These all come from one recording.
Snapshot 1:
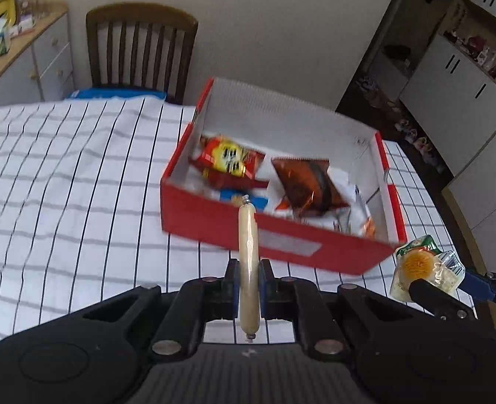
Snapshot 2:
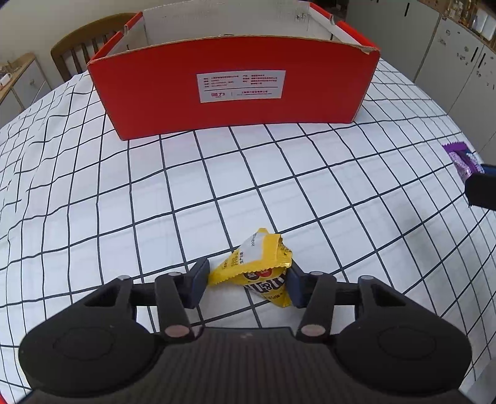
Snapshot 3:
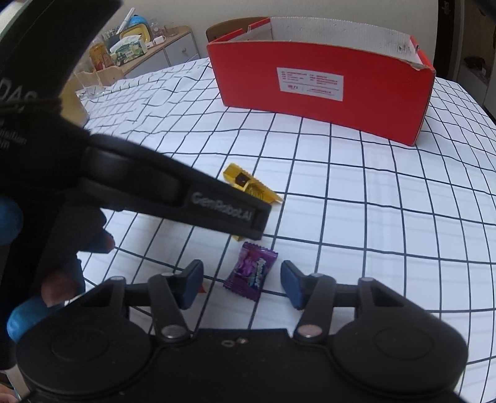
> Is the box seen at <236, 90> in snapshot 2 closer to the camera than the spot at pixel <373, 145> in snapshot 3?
yes
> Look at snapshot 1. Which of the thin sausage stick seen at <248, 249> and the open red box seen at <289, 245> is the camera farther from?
open red box
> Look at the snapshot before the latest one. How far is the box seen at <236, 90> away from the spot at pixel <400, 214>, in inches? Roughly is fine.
8
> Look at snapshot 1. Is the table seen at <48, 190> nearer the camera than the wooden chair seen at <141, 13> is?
yes
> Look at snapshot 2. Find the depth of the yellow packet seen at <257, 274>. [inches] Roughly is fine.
5
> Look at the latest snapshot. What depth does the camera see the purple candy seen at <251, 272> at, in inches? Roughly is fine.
7
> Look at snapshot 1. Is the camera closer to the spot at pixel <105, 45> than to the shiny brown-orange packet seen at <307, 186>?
no
